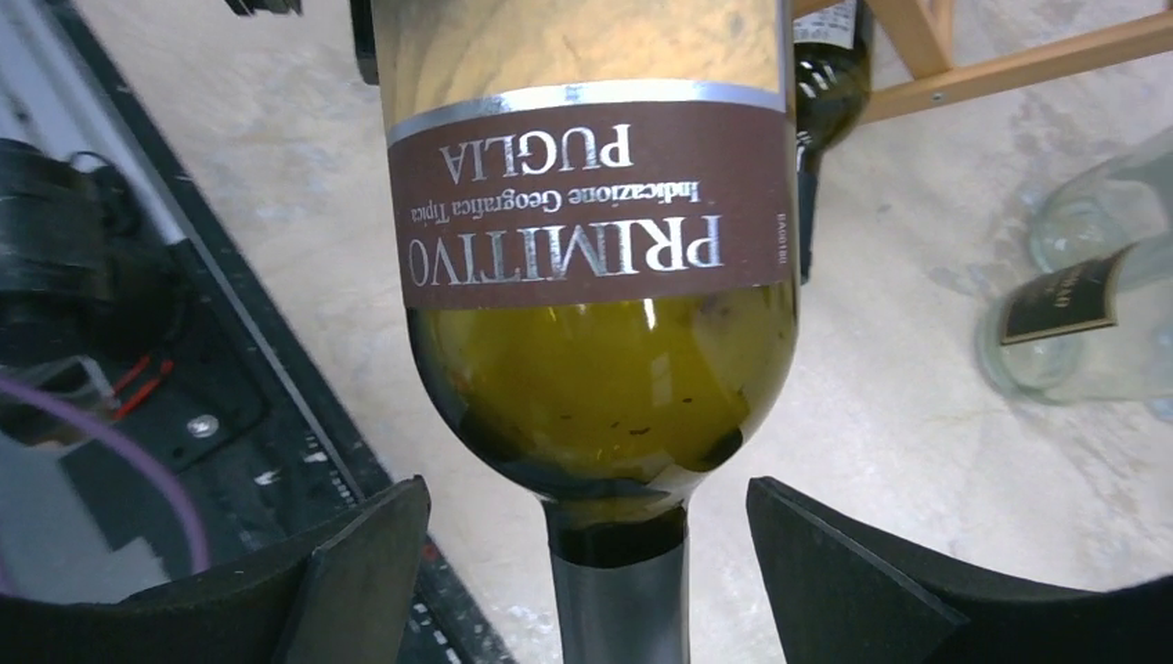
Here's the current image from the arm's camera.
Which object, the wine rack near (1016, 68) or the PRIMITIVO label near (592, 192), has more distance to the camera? The wine rack, I'd say.
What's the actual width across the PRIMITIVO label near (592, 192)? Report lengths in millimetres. The PRIMITIVO label near (592, 192): about 30 millimetres.
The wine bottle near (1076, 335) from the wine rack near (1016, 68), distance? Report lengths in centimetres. Just about 14.2 centimetres.
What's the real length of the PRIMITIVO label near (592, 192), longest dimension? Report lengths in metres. It's about 0.065 metres long.
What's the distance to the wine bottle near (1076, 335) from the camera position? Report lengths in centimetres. It's roughly 31.4 centimetres from the lens.
